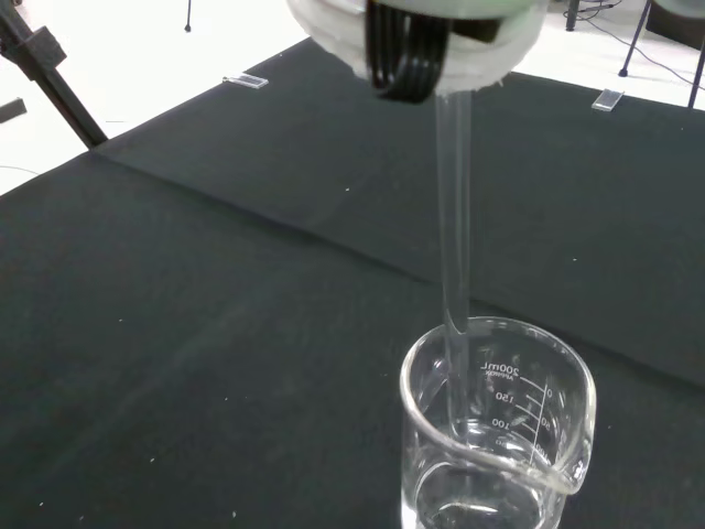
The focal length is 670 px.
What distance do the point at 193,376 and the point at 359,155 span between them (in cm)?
26.2

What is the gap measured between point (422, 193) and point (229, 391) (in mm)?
229

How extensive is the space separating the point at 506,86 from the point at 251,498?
491 millimetres

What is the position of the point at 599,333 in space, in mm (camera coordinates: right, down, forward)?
(142, 39, 393)

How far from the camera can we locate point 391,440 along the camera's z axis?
338 millimetres

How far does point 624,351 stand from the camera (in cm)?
38.2

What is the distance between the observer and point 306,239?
47.4cm

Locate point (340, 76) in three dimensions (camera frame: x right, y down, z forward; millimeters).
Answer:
(-15, -195, 695)

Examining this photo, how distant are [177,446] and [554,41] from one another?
9.067ft

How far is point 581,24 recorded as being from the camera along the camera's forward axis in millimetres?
2890

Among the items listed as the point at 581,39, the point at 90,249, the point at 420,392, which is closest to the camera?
the point at 420,392

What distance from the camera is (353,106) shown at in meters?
0.639

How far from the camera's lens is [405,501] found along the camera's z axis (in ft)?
0.880

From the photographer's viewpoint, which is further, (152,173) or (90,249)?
(152,173)

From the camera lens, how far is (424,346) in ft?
0.820

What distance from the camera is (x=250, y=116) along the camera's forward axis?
2.062 feet

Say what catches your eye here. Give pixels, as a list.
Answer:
- beaker [498, 429]
- rod [453, 220]

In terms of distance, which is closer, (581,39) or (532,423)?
(532,423)
